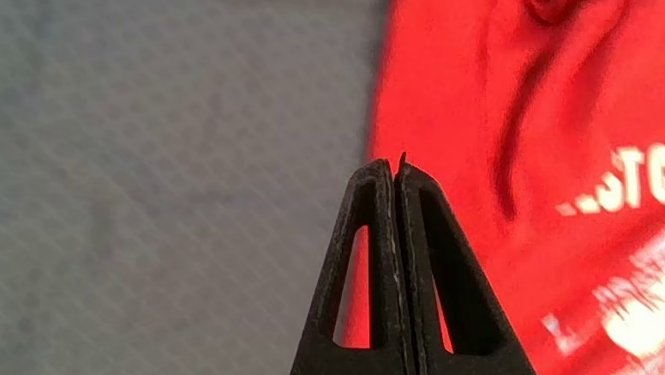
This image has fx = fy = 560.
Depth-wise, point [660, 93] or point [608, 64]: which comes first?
point [608, 64]

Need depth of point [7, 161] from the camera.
186 millimetres

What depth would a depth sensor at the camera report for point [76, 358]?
197 millimetres

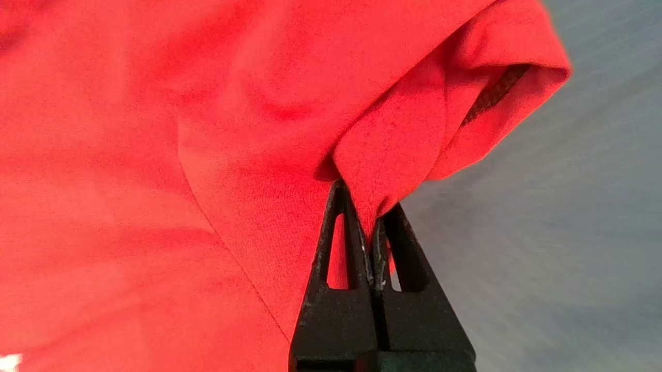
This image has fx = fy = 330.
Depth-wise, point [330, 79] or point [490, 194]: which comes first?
point [330, 79]

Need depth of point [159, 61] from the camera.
138 millimetres

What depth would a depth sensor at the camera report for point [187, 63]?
139 millimetres

